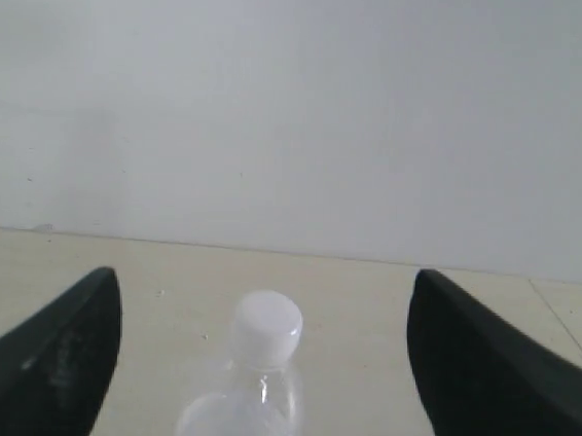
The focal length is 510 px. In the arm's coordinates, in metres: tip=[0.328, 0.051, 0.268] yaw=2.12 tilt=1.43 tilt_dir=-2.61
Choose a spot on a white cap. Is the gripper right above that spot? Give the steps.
White cap: pixel (267, 325)
Spot straight below the gripper: below the picture
Error right in the picture ≈ 0.010 m
Error up in the picture ≈ 0.074 m
Picture right, in the arm's axes = (cos(yaw), sin(yaw)) = (cos(2.12), sin(2.12)) = (-0.522, 0.853)
Picture up, in the arm's axes = (-sin(yaw), cos(yaw)) = (-0.853, -0.522)
Move = error right * picture right + error up * picture up = 0.010 * (-0.522, 0.853) + 0.074 * (-0.853, -0.522) = (-0.068, -0.030) m
Target = tip + move = (0.328, 0.051) + (-0.068, -0.030) = (0.260, 0.021) m
Length of the move = sqrt((-0.068)^2 + (-0.030)^2) = 0.074 m
Lined up (within 0.02 m)? 0.074 >= 0.02, so no
